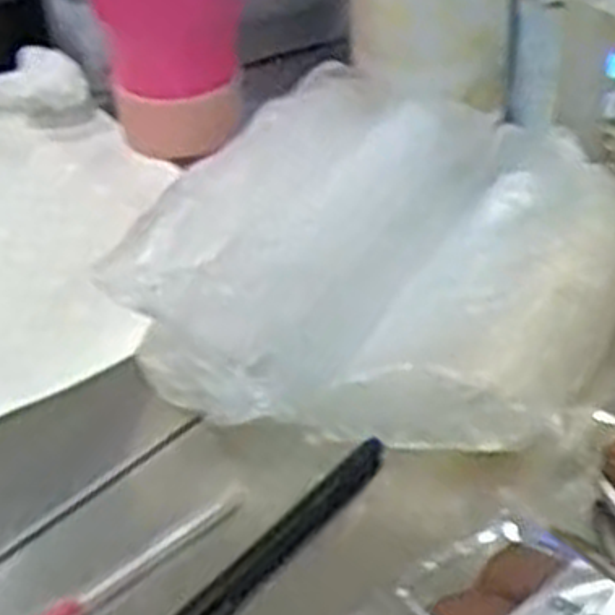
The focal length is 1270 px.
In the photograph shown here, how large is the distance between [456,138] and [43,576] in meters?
0.334

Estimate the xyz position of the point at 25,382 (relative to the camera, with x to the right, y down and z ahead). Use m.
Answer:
(-0.137, 0.036, 0.633)

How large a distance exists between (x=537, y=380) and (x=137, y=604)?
0.634 ft

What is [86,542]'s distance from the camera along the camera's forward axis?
1.779ft

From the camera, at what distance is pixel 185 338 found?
22.83 inches

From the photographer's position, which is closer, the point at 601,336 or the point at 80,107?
the point at 601,336

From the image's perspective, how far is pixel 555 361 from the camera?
1.887ft

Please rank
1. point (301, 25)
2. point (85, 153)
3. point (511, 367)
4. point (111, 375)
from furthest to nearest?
point (301, 25), point (85, 153), point (111, 375), point (511, 367)

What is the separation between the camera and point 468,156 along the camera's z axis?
0.702 m

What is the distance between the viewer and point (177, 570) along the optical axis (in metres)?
0.537

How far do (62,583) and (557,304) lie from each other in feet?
0.821

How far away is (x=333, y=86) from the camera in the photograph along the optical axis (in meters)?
0.732

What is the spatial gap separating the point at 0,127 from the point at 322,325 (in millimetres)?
342

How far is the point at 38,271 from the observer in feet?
2.288

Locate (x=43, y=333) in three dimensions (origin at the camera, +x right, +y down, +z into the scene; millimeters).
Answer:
(-135, 13, 662)

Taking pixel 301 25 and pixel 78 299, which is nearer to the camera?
pixel 78 299

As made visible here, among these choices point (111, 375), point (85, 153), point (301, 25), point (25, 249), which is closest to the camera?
point (111, 375)

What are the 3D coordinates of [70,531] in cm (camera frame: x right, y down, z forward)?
(-9.9, 9.3, 54.8)

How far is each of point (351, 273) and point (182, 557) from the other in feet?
0.515

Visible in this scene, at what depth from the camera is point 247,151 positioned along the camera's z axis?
2.138 ft

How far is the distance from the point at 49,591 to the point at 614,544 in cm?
23.7

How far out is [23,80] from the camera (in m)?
0.830

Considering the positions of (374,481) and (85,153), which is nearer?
(374,481)
